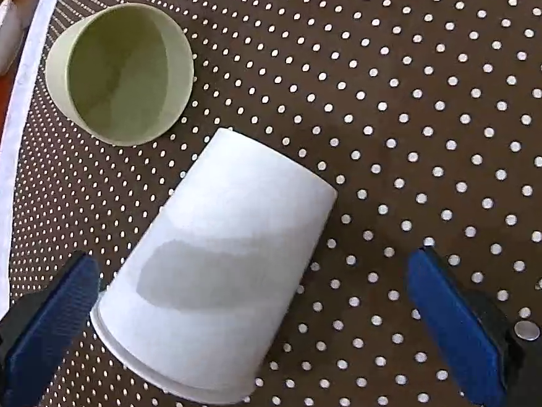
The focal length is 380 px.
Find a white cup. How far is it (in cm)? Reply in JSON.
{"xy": [215, 267], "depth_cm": 11.7}
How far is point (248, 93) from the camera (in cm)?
20.1
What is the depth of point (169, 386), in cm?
10.4
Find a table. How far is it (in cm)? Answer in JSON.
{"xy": [527, 133], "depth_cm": 11.4}
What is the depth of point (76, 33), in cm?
17.4
